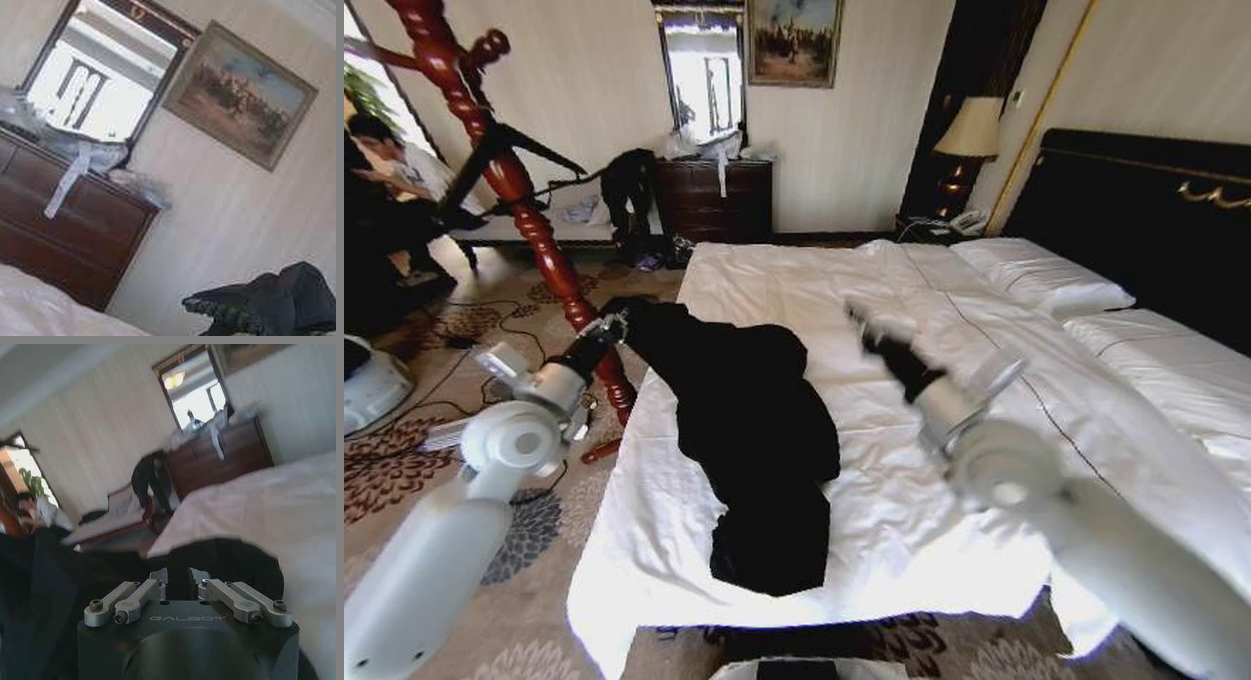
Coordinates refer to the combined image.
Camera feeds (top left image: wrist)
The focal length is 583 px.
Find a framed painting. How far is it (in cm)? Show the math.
Pixel: (239, 94)
Opposite edges: (185, 62), (295, 131)
Span in pixels = sqrt((295 - 185)^2 + (131 - 62)^2) = 130 px
Actual span ≈ 82.0 cm
Distance from the camera = focal length * actual span / span in pixels = 583 * 82.0 / 130 = 367.7 cm
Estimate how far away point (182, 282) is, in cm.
364.5
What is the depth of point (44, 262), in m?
2.927
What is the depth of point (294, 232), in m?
3.831
